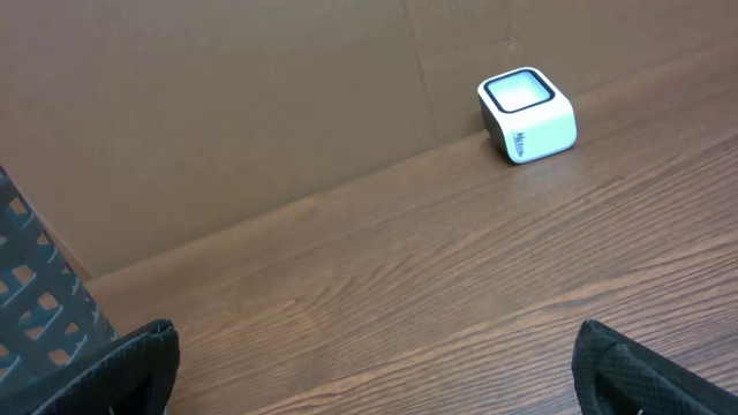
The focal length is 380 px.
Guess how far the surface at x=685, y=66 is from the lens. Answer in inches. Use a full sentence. Looking through the camera, the surface at x=685, y=66 is about 22.9 inches away.
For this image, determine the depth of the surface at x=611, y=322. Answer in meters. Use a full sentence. The z-distance from the camera to the surface at x=611, y=322 is 0.267 meters.
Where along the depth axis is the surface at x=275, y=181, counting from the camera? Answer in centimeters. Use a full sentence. From the lens, the surface at x=275, y=181 is about 63.5 centimeters away.
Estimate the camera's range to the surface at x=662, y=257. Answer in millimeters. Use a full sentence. The camera sees the surface at x=662, y=257 at a depth of 298 millimeters.
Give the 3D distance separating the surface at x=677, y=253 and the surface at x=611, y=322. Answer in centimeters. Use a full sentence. The estimated distance from the surface at x=611, y=322 to the surface at x=677, y=253 is 9.1 centimeters.
